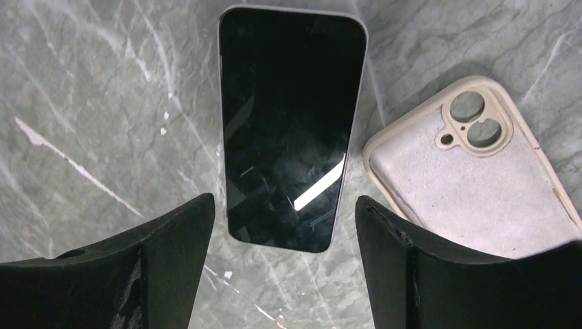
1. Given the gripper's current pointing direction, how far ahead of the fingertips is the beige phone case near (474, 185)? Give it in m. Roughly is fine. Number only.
0.02
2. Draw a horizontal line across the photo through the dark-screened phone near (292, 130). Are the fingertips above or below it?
below
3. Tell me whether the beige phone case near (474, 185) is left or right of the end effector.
right
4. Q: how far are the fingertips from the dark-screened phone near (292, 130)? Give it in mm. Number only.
39
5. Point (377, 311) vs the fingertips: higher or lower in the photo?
lower
